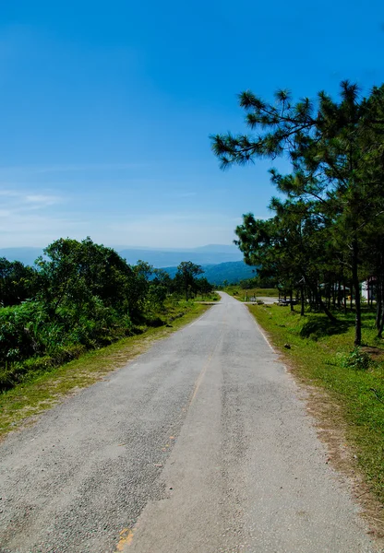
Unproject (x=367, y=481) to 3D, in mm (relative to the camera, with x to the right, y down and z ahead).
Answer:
(2084, 2434, 4129)

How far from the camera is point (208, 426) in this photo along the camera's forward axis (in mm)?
5895

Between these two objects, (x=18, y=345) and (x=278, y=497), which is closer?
(x=278, y=497)

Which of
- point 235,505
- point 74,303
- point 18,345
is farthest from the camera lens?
point 74,303

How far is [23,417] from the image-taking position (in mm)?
6266

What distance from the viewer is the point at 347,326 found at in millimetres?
17422

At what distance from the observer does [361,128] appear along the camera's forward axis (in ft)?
17.8

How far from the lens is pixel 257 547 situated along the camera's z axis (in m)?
3.07

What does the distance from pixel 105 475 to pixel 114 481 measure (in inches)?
8.3

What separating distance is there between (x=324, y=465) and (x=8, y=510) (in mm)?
3723

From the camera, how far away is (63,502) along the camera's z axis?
371 centimetres

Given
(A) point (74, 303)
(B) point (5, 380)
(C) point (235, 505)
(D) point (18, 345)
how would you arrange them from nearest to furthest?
(C) point (235, 505) < (B) point (5, 380) < (D) point (18, 345) < (A) point (74, 303)

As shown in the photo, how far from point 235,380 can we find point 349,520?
5702 mm

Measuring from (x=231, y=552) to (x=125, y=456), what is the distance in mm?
2134

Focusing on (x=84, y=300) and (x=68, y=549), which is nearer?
(x=68, y=549)

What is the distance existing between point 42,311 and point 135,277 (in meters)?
9.61

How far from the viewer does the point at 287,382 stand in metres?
8.84

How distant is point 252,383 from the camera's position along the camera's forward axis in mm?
8758

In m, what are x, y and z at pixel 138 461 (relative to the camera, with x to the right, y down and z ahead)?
(-0.70, 2.45, 4.61)

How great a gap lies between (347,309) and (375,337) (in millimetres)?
17210

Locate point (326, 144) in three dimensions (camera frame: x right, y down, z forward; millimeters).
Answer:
(2448, -2415, 6352)

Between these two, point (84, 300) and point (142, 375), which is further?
point (84, 300)

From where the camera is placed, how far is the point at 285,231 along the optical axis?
18.1 meters
